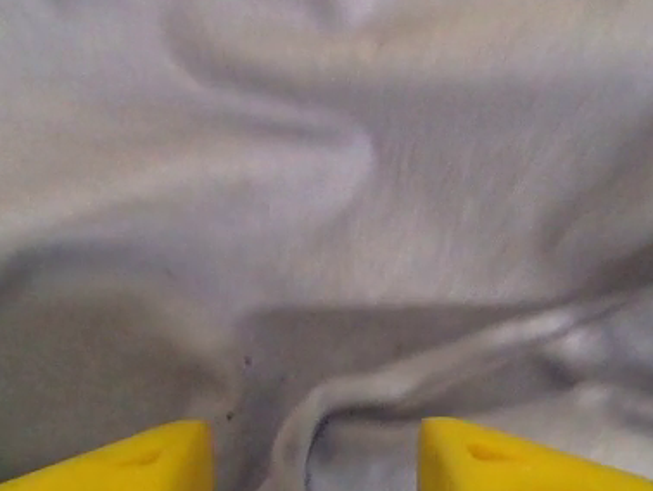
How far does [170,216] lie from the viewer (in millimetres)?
149

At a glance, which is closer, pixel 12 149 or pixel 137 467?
pixel 137 467

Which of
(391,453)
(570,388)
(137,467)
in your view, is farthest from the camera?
(570,388)

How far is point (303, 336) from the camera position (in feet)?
0.539

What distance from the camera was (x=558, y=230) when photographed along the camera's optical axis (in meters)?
0.191

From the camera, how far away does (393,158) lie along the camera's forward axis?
179 mm

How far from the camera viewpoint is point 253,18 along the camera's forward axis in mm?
163

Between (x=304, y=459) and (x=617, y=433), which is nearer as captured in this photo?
(x=304, y=459)

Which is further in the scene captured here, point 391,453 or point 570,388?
point 570,388

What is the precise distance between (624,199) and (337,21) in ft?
0.325

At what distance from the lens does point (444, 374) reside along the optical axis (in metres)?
0.169

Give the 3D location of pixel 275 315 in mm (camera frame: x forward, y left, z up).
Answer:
(162, 12, -17)

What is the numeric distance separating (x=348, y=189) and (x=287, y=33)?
0.042 meters

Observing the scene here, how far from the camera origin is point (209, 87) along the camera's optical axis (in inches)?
6.43

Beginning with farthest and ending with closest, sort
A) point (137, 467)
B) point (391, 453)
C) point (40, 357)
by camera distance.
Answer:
point (391, 453) → point (40, 357) → point (137, 467)

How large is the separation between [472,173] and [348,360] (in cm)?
6.2

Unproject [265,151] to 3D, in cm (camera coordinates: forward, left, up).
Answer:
(16.1, 1.5, 2.3)

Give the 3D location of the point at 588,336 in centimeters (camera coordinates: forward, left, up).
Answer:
(18.4, -7.0, -2.4)

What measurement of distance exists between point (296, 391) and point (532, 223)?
8.1 centimetres

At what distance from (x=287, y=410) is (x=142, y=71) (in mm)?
87

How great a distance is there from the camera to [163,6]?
158mm

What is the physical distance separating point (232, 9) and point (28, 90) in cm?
5.2

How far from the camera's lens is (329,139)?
0.171 metres
